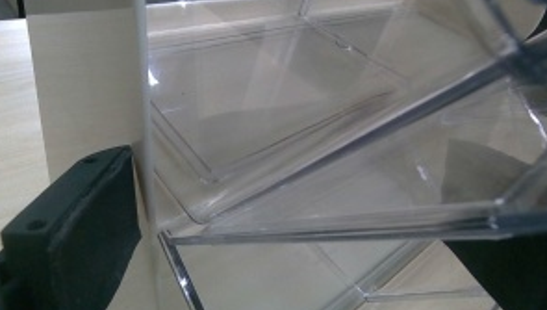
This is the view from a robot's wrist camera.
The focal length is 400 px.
Q: Would the spot at <227, 290> be farther from the viewpoint than the spot at <21, 60>? Write 1 for yes and 0 for no.
A: 0
Q: Would the spot at <388, 309> be farther from the viewpoint than the spot at <6, 43>? Write 1 for yes and 0 for no.
A: 0
Q: Would the spot at <21, 255> be farther from the viewpoint than the spot at <2, 156>? Write 1 for yes and 0 for no.
A: 0
Q: Say whether the spot at <403, 253> is located less than 6.2 inches from the camera that shot this. Write 1 for yes and 0 for no.
A: 0
Q: Estimate the real-world distance between the spot at <403, 253> and the spot at <227, 290>.
A: distance from the spot at <403, 253> to the spot at <227, 290> is roughly 5.1 inches
